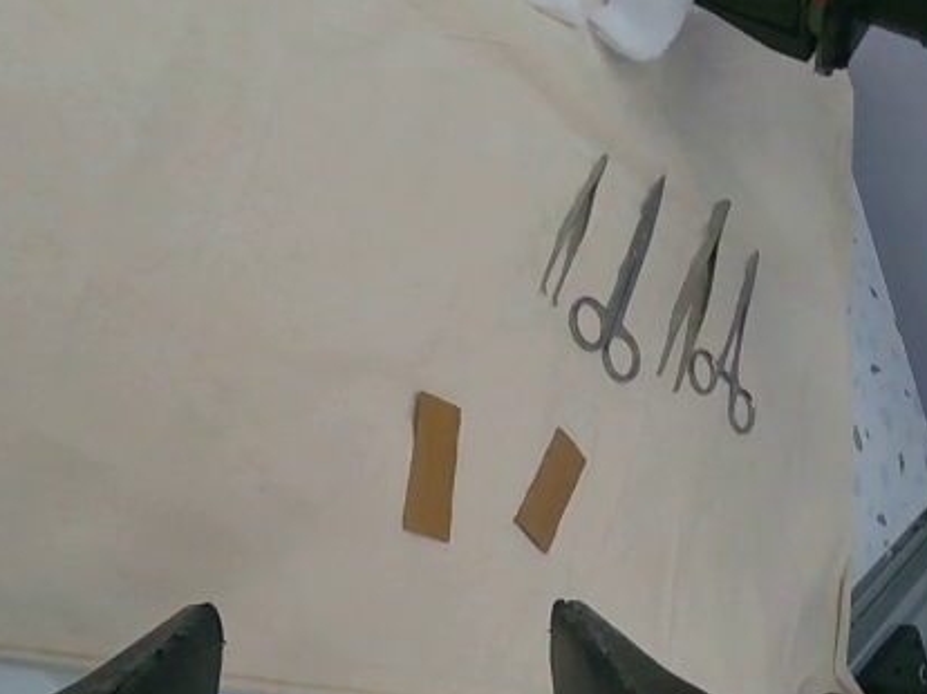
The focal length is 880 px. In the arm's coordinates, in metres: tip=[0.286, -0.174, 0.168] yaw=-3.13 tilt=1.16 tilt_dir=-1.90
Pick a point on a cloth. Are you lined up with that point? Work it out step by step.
Cloth: pixel (104, 231)
Where the gripper would land if lowered vertically: (94, 628)
Gap right in the picture ≈ -0.009 m
Gap up in the picture ≈ 0.129 m
Picture right, in the arm's axes = (cos(yaw), sin(yaw)) = (cos(-3.13), sin(-3.13)) = (-1.000, -0.012)
Picture up, in the arm's axes = (-sin(yaw), cos(yaw)) = (0.012, -1.000)
Move = gap right · picture right + gap up · picture up = -0.009 · (-1.000, -0.012) + 0.129 · (0.012, -1.000) = (0.011, -0.129) m
Goal = tip + move = (0.286, -0.174) + (0.011, -0.129) = (0.297, -0.303) m
Length of the move = √(0.011² + (-0.129)²) = 0.129 m
Lined up (within 0.02 m)? 0.129 ≥ 0.02, so no
